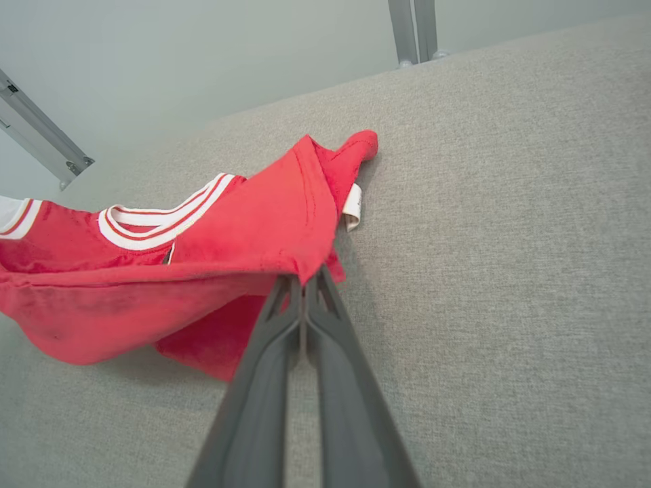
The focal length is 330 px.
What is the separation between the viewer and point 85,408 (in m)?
0.25

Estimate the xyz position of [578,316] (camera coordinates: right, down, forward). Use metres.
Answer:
(0.131, 0.037, 0.183)

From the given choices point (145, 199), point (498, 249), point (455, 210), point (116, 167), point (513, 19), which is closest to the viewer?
point (498, 249)

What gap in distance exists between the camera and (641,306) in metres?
0.18

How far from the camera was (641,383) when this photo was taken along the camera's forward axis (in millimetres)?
161

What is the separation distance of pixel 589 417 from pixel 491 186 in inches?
5.78

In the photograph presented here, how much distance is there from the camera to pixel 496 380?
0.585ft

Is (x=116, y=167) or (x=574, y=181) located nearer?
(x=574, y=181)

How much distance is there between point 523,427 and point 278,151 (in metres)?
0.30

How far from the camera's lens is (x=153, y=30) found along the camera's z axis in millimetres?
666

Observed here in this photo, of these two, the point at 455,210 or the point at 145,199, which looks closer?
the point at 455,210

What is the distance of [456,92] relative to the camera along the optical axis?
12.86 inches

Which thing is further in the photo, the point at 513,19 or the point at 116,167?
the point at 513,19

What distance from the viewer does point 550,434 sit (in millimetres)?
161

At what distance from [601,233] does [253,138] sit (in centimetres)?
33.6

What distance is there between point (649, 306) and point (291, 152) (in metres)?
0.25

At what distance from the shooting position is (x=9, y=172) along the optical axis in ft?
2.48

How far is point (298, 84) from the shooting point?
734 mm

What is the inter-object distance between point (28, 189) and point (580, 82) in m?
1.12

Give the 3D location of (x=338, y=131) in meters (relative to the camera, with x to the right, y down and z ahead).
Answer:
(0.013, -0.114, 0.344)

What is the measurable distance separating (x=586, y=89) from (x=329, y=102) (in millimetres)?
242

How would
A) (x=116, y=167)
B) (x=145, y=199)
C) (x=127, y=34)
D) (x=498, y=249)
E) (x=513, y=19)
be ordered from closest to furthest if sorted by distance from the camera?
(x=498, y=249)
(x=145, y=199)
(x=116, y=167)
(x=513, y=19)
(x=127, y=34)

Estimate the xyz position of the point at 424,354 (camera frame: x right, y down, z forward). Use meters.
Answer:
(0.055, 0.062, 0.195)
